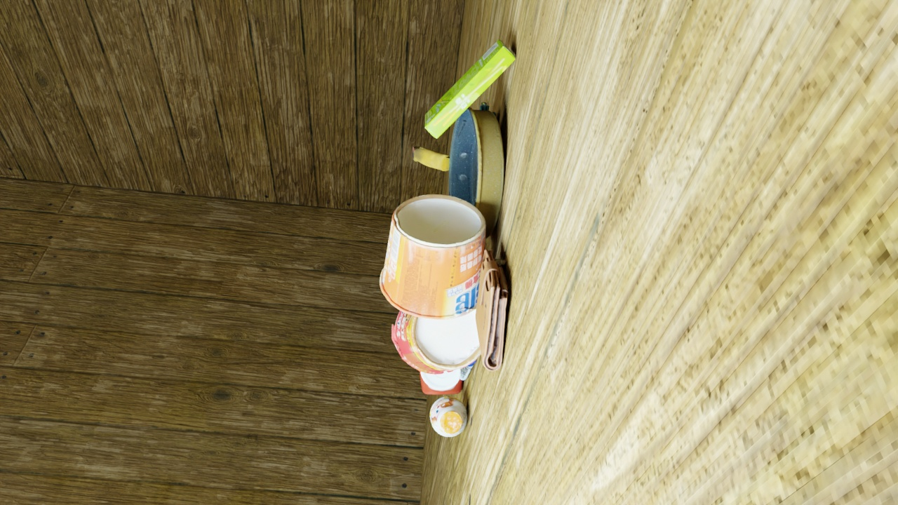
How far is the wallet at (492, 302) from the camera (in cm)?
77.9
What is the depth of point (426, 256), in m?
0.803
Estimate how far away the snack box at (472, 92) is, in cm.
92.3
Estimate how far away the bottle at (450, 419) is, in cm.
107.1
